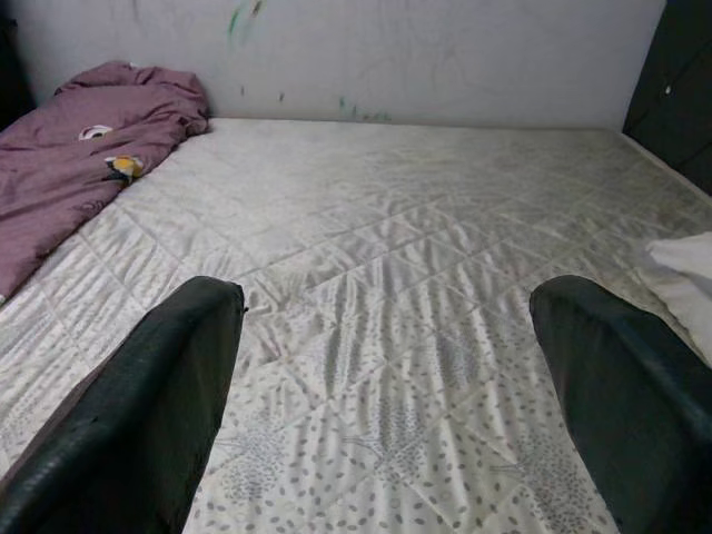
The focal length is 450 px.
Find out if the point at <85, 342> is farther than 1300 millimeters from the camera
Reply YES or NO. NO
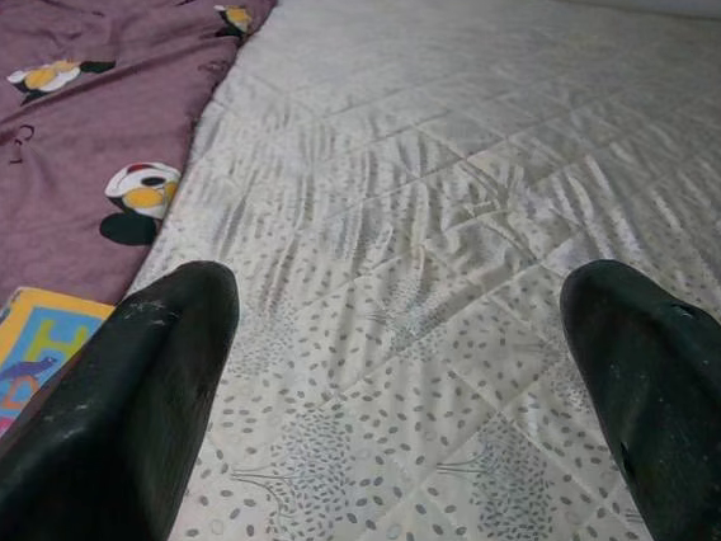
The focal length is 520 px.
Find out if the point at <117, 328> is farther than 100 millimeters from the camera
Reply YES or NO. NO
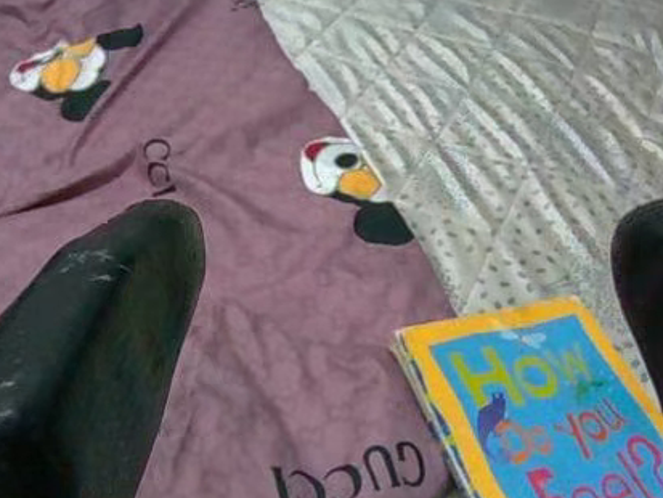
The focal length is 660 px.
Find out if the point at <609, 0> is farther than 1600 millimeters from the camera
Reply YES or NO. NO
